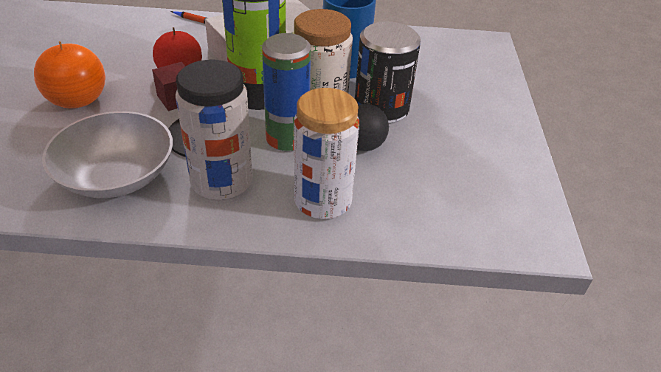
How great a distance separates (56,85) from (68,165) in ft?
0.385

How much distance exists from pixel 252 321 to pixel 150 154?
89.8cm

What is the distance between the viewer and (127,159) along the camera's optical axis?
2.203ft

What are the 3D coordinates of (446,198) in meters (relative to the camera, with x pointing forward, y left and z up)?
(0.652, -0.131, -0.014)

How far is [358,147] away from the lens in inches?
26.95

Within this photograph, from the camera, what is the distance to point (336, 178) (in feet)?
1.886

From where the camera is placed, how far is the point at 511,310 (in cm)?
154.1

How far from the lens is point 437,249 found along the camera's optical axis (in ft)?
1.951

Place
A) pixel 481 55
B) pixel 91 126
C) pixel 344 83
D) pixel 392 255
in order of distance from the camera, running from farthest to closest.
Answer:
1. pixel 481 55
2. pixel 344 83
3. pixel 91 126
4. pixel 392 255

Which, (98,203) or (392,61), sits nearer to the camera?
(98,203)

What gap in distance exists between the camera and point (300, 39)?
2.072 feet

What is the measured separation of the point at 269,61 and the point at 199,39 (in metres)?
0.317

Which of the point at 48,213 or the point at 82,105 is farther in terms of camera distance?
the point at 82,105

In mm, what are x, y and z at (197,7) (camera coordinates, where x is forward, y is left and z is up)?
(2735, 632, 849)

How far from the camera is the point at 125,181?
64.3 cm

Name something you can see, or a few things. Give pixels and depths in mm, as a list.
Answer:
- bowl (108, 153): 676 mm
- jar (215, 128): 560 mm
- can (284, 85): 630 mm

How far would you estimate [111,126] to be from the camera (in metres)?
0.679

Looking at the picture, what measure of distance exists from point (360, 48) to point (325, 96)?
0.552 feet
